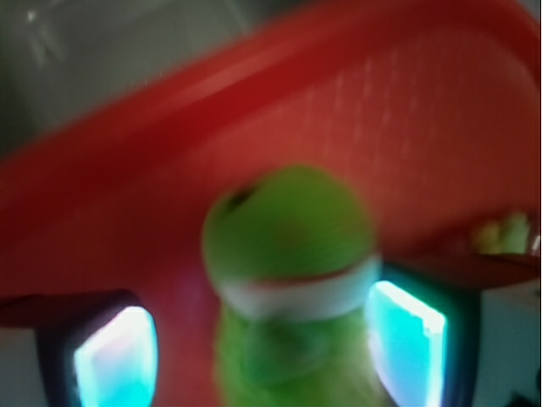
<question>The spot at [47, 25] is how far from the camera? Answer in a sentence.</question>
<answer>The spot at [47, 25] lies at roughly 109 millimeters from the camera.</answer>
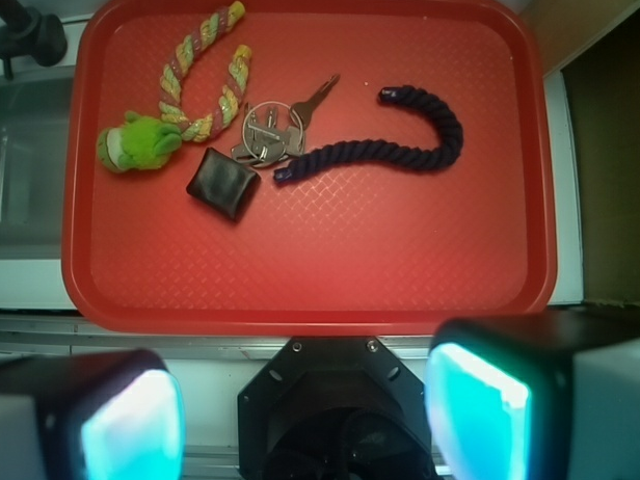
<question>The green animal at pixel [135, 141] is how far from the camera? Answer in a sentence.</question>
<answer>The green animal at pixel [135, 141] lies at roughly 259 millimeters from the camera.</answer>
